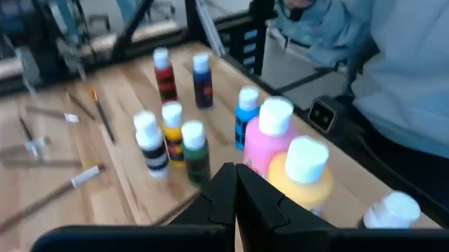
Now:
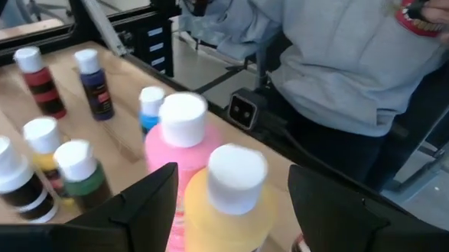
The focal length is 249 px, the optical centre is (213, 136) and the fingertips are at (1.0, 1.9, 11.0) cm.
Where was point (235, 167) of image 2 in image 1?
[307, 152]
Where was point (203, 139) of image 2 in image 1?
[286, 131]
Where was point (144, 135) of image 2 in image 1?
[239, 124]
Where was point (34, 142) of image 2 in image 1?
[165, 118]
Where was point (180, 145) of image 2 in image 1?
[270, 133]
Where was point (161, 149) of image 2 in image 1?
[258, 135]
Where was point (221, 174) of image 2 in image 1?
[296, 154]
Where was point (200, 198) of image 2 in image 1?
[280, 169]
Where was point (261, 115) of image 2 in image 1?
[339, 121]
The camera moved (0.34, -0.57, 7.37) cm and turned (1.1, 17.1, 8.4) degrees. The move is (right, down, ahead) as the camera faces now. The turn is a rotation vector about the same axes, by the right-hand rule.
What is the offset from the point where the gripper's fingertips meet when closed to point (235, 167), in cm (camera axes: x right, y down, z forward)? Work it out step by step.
Match in image 1: (307, 152)
Lens distortion: small
Corrected for the turn = (307, 152) rotated by (-1.1, -17.1, -8.4) degrees = (230, 148)
Disparity in y = 148 − 167 = -19 px
Pixels from centre = 148 − 136 = 12 px
Depth = (focal length × move down − pixels from centre × move ahead) / disparity = (249 × (-0.57) − 12 × 7.37) / (-19) = (-141.93 − 88.44) / (-19) = -230.37 / (-19) = 12.1 cm
Right of the camera = (x − centre x) × depth / focal length = (235 − 213) × 12.1 / 249 = 1.1 cm
Down from the camera = (y − centre y) × depth / focal length = (167 − 136) × 12.1 / 249 = 1.5 cm
Offset = (right, down, depth) − fingertips = (1.1, 1.5, 12.1) − (1.0, 1.9, 11.0) = (0.1, -0.4, 1.1) cm
Would closing now pinch that exact spot? maybe
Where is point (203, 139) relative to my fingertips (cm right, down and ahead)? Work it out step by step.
Match in image 1: (286, 131)
Lens distortion: small
Corrected for the turn = (286, 131) rotated by (-1.1, -17.1, -8.4) degrees = (209, 131)
Disparity in y = 131 − 139 = -8 px, too small to triangulate
Depth by eye ≈ 15.5 cm
Right of the camera = (x − centre x) × depth / focal length = (203 − 213) × 15.5 / 249 = -0.6 cm
Down from the camera = (y − centre y) × depth / focal length = (139 − 136) × 15.5 / 249 = 0.2 cm
Offset = (right, down, depth) − fingertips = (-0.6, 0.2, 15.5) − (1.0, 1.9, 11.0) = (-1.6, -1.7, 4.5) cm
Would closing now pinch that exact spot? no
